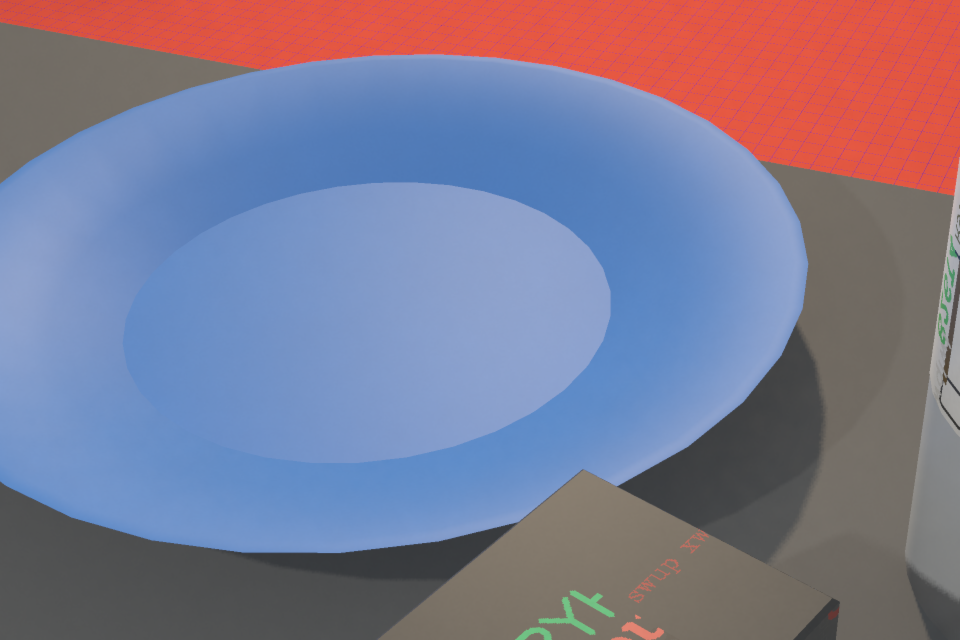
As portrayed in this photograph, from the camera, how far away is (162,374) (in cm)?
32.6

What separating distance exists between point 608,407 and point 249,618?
0.255 feet

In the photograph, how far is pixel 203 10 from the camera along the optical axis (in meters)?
2.541

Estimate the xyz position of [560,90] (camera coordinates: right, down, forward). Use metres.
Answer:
(0.020, -0.057, 0.392)

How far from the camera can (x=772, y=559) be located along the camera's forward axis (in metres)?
0.278

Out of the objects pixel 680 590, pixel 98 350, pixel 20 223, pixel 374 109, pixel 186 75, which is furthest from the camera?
pixel 186 75

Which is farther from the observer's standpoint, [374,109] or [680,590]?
[374,109]

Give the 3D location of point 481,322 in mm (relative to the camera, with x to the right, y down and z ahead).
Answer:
(0, 1, 335)

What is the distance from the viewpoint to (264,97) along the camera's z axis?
400mm

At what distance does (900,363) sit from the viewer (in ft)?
1.056

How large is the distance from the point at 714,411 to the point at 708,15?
87.30 inches

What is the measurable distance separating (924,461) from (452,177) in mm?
160

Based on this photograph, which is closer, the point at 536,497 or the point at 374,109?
the point at 536,497

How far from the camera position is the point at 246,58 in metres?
2.385

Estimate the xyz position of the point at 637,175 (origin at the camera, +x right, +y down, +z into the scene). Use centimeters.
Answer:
(3.7, -3.4, 36.6)

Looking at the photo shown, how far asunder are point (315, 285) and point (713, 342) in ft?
0.307

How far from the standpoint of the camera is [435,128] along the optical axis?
393 mm

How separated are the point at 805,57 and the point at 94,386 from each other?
2.084 meters

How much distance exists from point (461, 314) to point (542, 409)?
38 mm

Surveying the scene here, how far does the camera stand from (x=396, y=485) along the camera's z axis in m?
0.283

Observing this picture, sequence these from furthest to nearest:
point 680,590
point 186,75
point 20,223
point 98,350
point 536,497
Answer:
point 186,75 > point 20,223 > point 98,350 > point 536,497 > point 680,590

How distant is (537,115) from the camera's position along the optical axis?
1.277 feet

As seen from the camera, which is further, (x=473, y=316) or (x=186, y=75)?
(x=186, y=75)
